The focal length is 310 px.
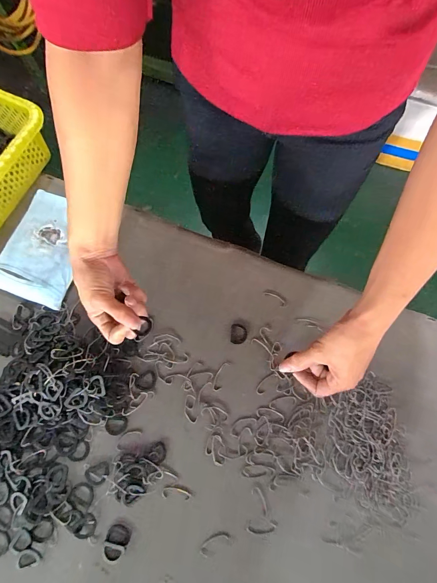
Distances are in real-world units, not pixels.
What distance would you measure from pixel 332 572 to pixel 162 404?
28.9cm

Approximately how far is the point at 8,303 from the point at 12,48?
3.977 ft

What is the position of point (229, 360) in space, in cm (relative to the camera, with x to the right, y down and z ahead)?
(1.6, 9.7, 44.2)

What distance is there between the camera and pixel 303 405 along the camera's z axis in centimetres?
42.8

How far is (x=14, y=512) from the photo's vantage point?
15.50 inches

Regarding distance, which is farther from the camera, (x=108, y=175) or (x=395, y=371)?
(x=395, y=371)

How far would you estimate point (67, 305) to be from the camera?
0.466 m

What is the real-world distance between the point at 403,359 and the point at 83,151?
0.475 meters

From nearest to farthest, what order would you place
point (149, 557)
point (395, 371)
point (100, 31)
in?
point (100, 31), point (149, 557), point (395, 371)

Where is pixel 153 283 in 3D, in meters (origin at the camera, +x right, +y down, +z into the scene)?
(-0.096, -0.012, 0.465)

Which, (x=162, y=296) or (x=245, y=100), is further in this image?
(x=162, y=296)

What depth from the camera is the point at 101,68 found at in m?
0.279

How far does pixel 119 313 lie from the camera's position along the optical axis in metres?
0.346

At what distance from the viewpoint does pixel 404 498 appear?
39.4 cm

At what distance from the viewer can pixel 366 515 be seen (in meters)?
0.393

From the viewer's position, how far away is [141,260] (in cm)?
46.5

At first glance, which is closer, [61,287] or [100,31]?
[100,31]

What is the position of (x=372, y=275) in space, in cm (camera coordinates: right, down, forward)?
(15.3, -1.6, 31.3)

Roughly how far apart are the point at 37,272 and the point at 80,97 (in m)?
0.267

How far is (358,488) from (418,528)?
0.243 feet

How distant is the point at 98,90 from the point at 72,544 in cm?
51.2

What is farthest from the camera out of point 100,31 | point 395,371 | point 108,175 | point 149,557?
point 395,371

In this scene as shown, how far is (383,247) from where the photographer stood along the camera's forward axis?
306mm
